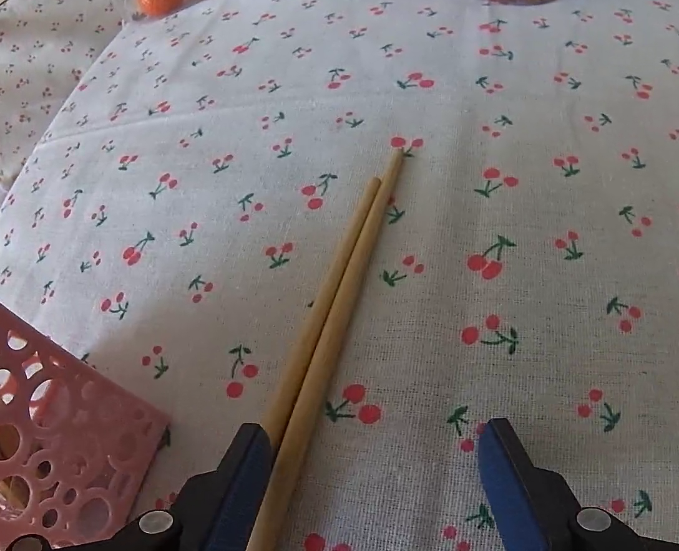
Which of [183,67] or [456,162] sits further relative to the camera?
[183,67]

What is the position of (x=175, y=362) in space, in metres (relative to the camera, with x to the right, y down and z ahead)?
(-0.059, 0.030, 0.154)

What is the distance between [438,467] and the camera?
0.375ft

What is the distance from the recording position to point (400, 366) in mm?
132

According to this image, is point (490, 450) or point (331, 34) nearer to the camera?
point (490, 450)

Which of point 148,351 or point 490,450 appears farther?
point 148,351

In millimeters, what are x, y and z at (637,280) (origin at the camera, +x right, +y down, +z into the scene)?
(95, 0, 125)

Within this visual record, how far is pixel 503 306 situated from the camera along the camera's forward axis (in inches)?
5.27

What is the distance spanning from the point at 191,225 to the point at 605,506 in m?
0.182

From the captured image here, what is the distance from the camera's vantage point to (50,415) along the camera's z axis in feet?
0.318

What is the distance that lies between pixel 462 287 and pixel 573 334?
0.125ft

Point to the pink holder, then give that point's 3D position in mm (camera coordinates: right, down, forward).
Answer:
(0, 448), at (-85, 40, 85)

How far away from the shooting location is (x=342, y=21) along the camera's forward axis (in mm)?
249

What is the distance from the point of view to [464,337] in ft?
0.436

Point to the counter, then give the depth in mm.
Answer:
[625,167], 149 mm

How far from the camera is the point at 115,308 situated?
176 millimetres

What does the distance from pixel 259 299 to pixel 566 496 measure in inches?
4.56

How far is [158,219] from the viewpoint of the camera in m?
0.196

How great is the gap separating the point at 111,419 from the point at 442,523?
0.098m
